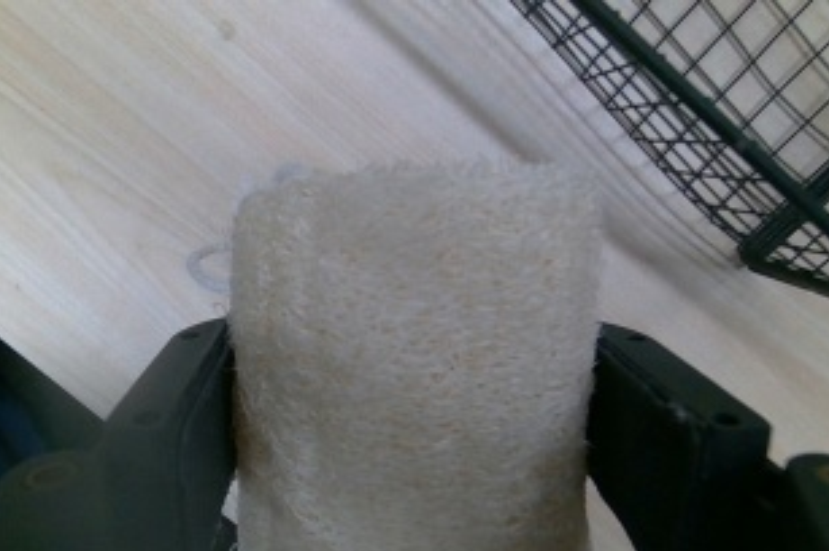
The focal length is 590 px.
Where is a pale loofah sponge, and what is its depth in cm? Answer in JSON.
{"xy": [411, 392], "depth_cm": 7.8}
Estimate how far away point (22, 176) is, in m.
0.220
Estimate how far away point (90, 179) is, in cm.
21.7
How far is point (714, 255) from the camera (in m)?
0.198
